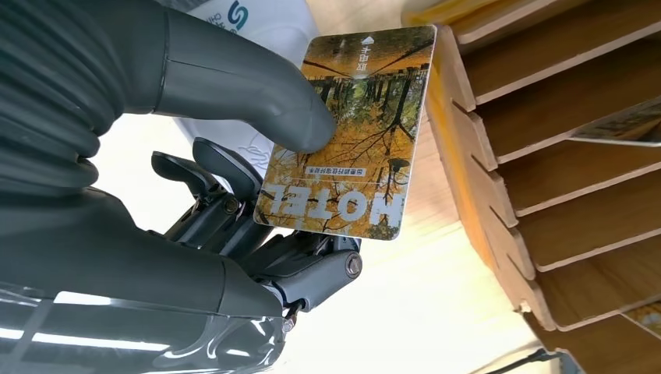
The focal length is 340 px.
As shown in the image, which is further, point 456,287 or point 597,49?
point 456,287

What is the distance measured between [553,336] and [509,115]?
0.12 metres

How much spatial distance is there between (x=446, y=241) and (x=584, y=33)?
0.603ft

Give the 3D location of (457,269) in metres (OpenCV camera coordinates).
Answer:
(0.116, 0.071, 0.302)

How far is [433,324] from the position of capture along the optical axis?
33.6cm

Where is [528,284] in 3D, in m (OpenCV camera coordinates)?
(0.089, 0.041, 0.149)

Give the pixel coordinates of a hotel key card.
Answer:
(351, 132)

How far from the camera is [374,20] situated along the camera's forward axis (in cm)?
19.3

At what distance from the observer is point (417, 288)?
0.31 metres

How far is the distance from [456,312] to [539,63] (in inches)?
10.39

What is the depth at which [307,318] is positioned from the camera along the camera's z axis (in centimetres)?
31.1

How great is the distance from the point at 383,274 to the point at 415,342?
108mm

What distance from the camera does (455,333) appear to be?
346mm

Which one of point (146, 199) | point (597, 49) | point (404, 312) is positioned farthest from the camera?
point (404, 312)

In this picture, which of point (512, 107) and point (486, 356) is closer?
point (512, 107)

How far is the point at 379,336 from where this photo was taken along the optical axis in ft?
1.10

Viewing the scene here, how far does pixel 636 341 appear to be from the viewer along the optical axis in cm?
15.3

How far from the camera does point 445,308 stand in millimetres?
326
